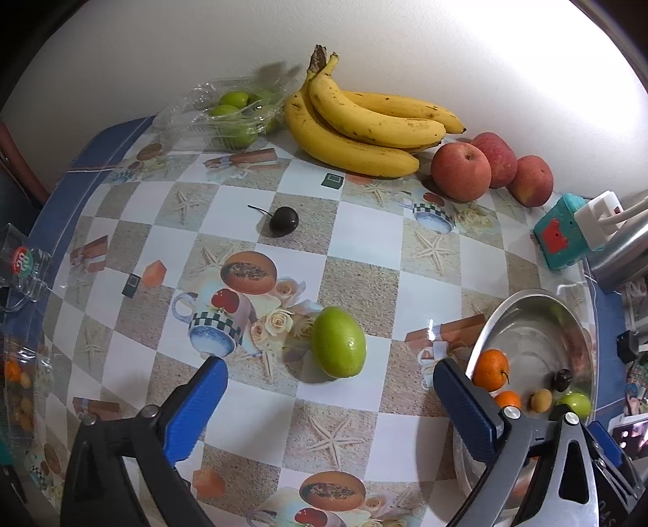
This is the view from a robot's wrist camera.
A point one quarter of the way from the orange at (491, 368) toward the green fruit at (338, 344) lies on which side of the orange at (491, 368), left or right? left
If the orange at (491, 368) stays put and the green fruit at (338, 344) is nudged sideways toward it, is the green fruit at (338, 344) nudged right or left? right
If the photo were rotated 360 degrees, which side would the steel bowl at (538, 333) end up on, right or left? right
